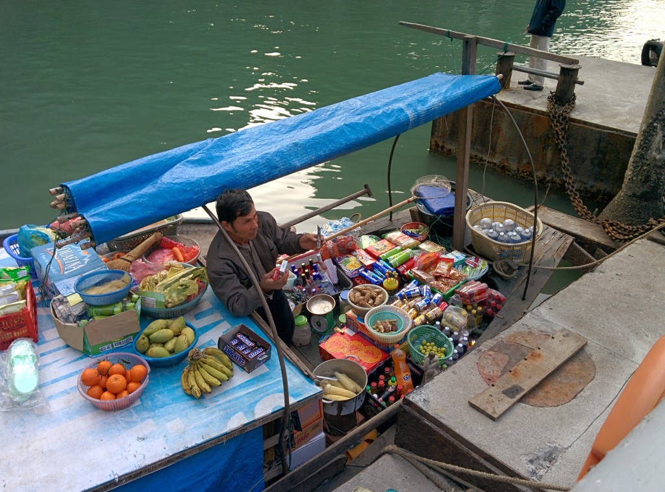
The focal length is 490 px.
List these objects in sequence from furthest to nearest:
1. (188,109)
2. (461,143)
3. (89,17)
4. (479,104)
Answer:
(89,17), (188,109), (479,104), (461,143)

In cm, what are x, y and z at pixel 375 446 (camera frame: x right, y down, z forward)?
(31, 145, 358)

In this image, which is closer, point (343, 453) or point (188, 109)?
point (343, 453)

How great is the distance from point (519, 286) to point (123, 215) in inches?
149

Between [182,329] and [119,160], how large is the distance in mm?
6474

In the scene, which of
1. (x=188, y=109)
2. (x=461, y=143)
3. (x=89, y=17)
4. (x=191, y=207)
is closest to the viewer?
(x=191, y=207)

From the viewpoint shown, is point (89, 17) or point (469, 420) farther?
point (89, 17)

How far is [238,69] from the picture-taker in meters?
13.0

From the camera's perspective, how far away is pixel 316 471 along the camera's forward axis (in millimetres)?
3312

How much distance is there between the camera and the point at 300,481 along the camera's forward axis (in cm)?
328

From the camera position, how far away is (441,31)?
16.1 ft

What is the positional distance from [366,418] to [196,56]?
12.6 metres

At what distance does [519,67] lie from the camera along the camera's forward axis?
26.2ft

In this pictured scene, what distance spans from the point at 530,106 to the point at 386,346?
563cm

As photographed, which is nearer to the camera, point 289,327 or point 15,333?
point 15,333

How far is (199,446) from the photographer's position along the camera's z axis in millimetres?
2691

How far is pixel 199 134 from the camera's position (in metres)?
9.78

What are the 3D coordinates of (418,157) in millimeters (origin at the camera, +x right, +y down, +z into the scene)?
(1623, -1665, 9328)

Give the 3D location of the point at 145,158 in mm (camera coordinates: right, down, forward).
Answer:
(-1242, -581, 3279)

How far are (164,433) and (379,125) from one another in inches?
99.2

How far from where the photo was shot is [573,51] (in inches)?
608

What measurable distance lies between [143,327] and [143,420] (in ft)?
2.68

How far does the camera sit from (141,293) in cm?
340
